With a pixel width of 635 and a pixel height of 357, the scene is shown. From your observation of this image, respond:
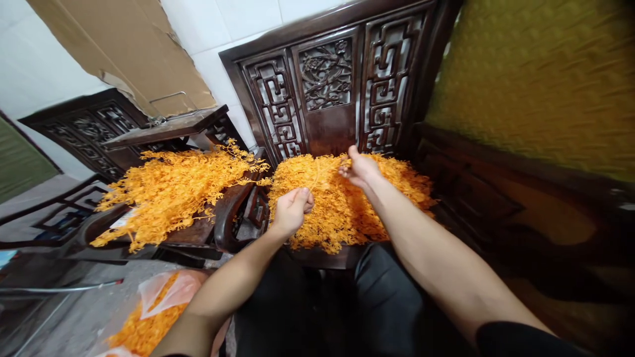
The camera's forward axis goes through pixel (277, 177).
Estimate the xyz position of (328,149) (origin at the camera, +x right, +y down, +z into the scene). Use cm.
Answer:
(20.6, -15.4, 63.2)

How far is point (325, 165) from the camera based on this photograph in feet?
1.747

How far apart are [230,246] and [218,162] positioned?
1.119ft

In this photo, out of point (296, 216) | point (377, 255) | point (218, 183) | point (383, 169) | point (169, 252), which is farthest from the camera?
point (169, 252)

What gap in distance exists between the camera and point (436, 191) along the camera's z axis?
0.498 meters

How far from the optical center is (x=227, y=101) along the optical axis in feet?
2.012

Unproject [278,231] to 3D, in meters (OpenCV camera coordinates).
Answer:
(0.001, 0.123, 0.273)

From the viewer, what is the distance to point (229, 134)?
59.8 cm

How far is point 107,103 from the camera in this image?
58.8 centimetres

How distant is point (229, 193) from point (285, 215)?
0.213m

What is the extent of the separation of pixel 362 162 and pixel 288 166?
27.2cm

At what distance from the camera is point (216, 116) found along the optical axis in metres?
0.474

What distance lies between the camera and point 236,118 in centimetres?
66.1

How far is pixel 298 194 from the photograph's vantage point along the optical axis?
0.927 ft

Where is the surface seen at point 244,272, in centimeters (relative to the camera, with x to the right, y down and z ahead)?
(-5.8, 21.5, 27.2)

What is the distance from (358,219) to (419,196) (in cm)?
18.7

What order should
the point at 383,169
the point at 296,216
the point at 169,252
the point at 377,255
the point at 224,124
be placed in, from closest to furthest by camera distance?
1. the point at 296,216
2. the point at 377,255
3. the point at 383,169
4. the point at 224,124
5. the point at 169,252

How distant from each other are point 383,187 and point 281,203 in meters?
0.207

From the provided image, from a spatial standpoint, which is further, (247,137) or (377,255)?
(247,137)

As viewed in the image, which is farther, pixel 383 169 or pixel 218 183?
pixel 383 169

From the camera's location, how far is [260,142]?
645 millimetres

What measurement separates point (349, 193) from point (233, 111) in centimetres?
60.9

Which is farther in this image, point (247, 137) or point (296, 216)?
point (247, 137)
